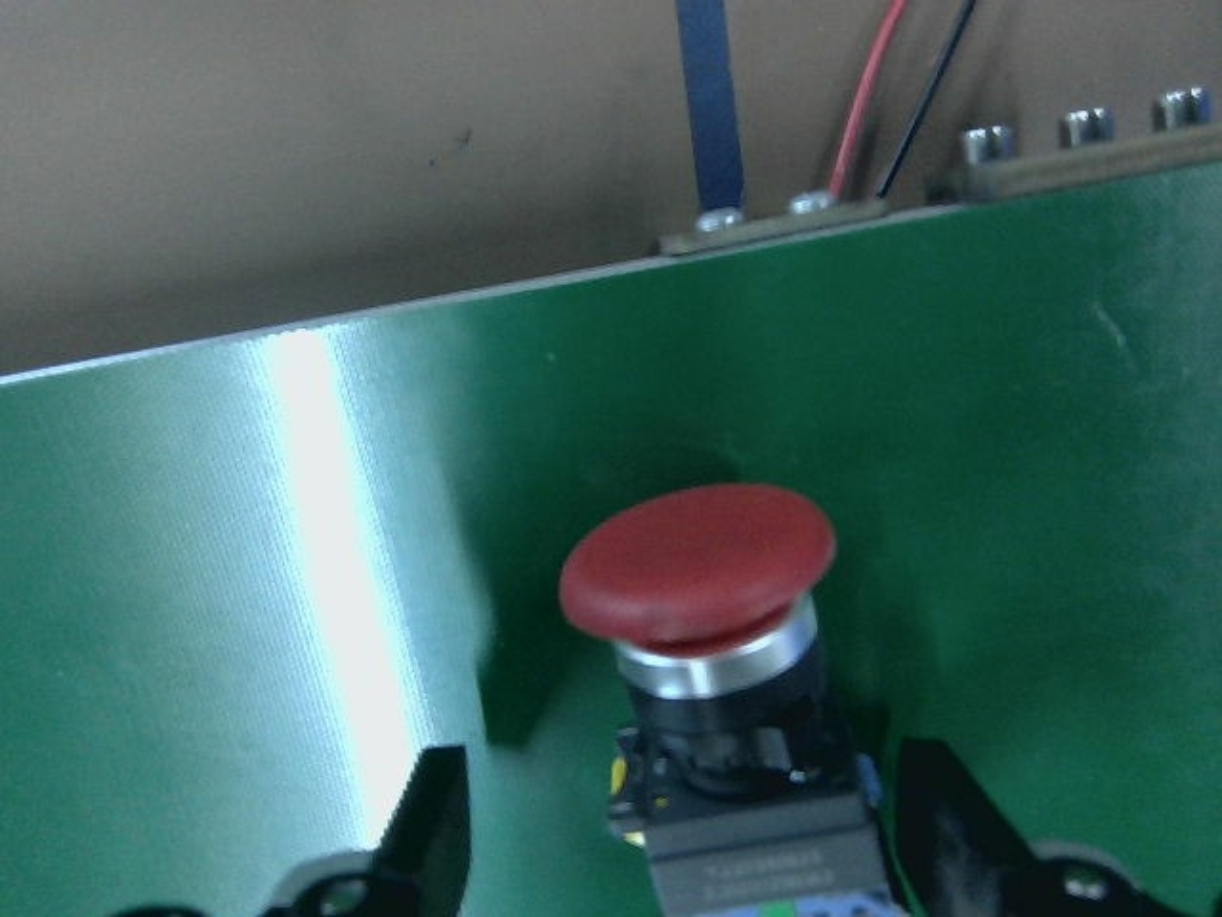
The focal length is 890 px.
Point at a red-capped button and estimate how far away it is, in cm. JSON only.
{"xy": [684, 574], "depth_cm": 12.5}
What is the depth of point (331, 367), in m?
0.14
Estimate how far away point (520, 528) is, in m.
0.15
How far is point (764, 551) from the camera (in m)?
0.12
